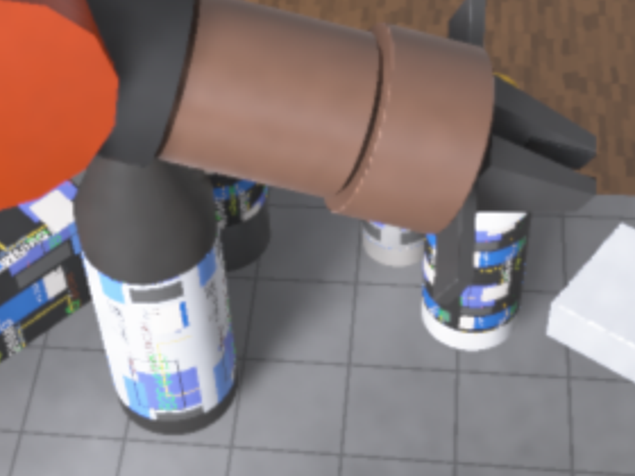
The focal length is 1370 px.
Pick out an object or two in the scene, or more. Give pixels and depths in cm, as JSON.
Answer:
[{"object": "bottle", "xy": [159, 291], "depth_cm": 65.7}]

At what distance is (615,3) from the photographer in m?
2.41

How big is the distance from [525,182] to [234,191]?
12.87 inches

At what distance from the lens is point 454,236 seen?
46.0cm

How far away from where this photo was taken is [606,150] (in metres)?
2.18

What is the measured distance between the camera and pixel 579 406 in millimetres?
758

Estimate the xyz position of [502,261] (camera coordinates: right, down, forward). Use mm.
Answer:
(95, 12, 730)

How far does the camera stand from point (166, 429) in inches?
29.43

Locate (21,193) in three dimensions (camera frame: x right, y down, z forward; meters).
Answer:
(-0.096, -0.014, 0.439)

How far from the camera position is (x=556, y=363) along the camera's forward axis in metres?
0.78

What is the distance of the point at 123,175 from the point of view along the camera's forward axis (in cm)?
62.1

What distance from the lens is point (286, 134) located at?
0.44 meters
